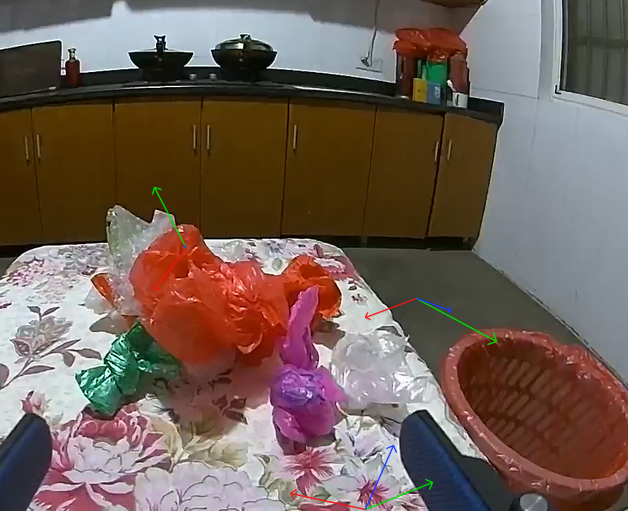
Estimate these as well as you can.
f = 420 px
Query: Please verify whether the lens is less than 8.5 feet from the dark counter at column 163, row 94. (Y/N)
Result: Y
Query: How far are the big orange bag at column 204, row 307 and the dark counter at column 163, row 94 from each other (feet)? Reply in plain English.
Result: Just about 5.3 feet.
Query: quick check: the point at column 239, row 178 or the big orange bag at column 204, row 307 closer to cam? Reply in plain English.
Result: That's the big orange bag at column 204, row 307.
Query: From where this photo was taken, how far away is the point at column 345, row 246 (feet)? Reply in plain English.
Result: Its depth is about 7.1 feet.
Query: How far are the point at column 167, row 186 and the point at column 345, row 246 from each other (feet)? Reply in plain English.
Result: They're about 3.1 feet apart.
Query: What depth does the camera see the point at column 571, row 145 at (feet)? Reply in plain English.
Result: About 5.4 feet from the camera.
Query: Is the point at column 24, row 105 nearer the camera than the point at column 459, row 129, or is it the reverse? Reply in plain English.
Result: Pretty sure it's the point at column 24, row 105.
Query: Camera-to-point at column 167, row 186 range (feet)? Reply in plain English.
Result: About 5.8 feet.
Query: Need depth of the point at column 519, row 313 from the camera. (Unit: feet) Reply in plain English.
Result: The camera is 5.7 feet from the point at column 519, row 313.
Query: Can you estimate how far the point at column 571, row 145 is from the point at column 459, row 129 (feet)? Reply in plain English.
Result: Roughly 2.0 feet.
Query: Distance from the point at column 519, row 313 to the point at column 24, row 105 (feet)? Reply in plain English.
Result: The distance is about 7.8 feet.
